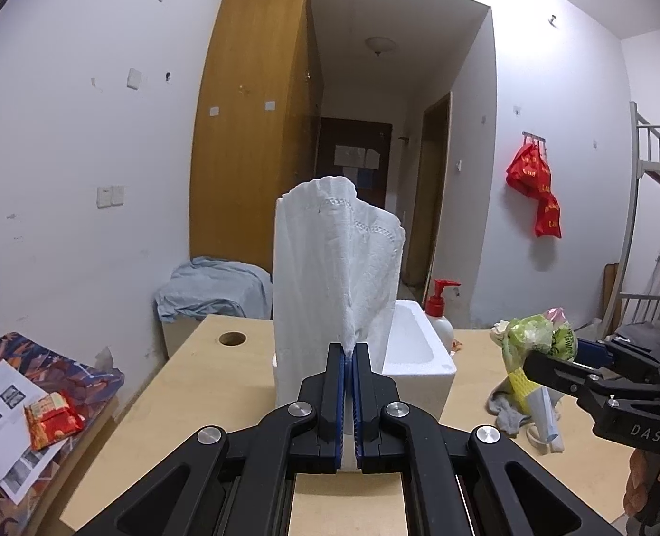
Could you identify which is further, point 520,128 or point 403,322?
point 520,128

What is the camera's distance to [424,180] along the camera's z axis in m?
2.95

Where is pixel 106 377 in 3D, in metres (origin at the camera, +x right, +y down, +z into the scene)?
(-0.406, 0.190, 0.383)

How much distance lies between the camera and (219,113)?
1.54m

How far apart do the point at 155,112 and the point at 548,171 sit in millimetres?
2252

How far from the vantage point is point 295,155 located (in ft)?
7.08

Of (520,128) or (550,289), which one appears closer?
(520,128)

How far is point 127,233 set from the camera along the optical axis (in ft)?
3.60

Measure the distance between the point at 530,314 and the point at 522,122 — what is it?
52.97 inches

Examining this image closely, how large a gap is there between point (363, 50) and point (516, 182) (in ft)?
7.08

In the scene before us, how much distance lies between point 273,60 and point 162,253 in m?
1.32

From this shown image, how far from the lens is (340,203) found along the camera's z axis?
0.434 ft

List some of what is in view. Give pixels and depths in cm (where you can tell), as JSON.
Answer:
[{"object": "side desk", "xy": [83, 379]}, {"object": "white paper towel", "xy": [335, 273], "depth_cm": 12.4}]

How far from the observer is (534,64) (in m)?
1.26

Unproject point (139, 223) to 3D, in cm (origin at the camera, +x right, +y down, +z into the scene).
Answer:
(-91.8, -21.9, 117.9)

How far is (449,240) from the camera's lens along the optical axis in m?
2.16

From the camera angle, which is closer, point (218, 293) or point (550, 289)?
point (218, 293)

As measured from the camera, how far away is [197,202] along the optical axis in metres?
1.70
